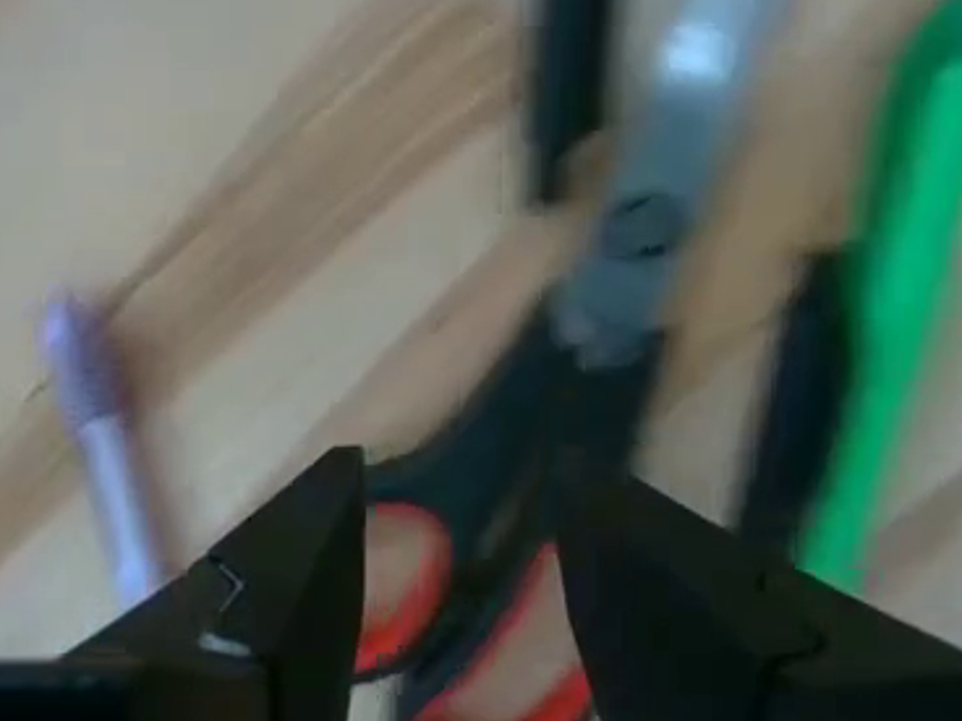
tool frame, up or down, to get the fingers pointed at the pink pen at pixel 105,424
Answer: down
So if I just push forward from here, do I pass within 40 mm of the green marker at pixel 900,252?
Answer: nope
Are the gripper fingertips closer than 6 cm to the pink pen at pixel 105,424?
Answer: nope
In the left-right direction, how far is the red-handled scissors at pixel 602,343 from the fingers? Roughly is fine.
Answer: 3 cm to the right
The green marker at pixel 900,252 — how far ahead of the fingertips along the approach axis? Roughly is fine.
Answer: ~5 cm
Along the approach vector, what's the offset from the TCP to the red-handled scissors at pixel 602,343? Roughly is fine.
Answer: ~5 cm
